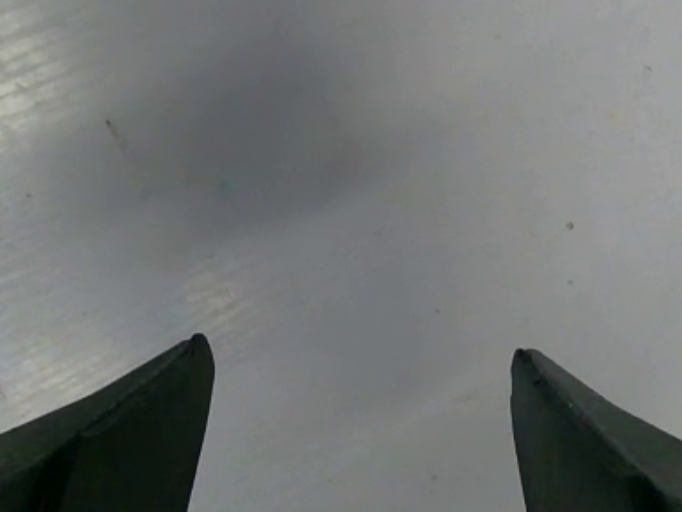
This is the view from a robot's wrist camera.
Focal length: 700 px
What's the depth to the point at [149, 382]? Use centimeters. 11.8
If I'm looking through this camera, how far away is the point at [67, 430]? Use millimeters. 96
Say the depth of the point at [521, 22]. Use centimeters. 23.5
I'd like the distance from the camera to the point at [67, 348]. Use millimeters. 218
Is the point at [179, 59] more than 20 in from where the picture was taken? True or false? False
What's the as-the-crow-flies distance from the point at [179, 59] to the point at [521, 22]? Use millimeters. 113
